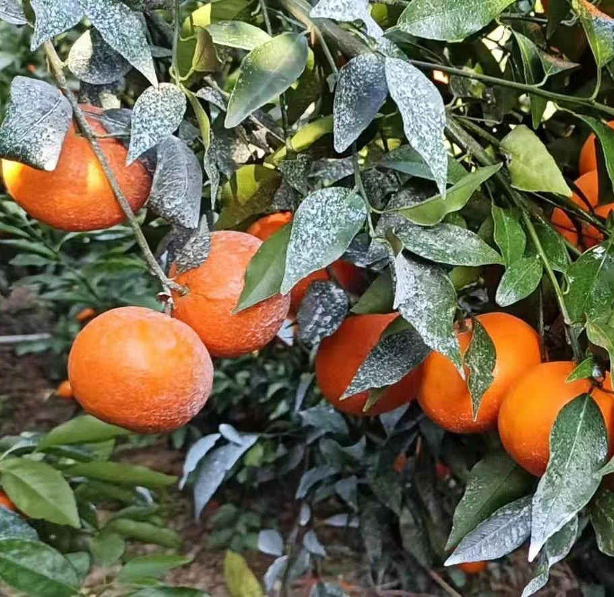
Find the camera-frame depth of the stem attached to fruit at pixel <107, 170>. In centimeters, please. 62.4 centimeters.
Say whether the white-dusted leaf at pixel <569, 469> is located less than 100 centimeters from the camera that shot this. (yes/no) Yes.
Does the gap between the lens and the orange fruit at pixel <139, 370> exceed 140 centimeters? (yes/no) No.
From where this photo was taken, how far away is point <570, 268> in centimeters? 66.4 centimeters.
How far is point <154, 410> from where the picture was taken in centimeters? 63.4 centimeters.
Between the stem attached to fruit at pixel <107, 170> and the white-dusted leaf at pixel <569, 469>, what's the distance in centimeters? 27.2 centimeters.
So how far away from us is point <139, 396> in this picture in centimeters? 62.4 centimeters.
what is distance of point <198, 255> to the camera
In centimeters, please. 65.3 centimeters.
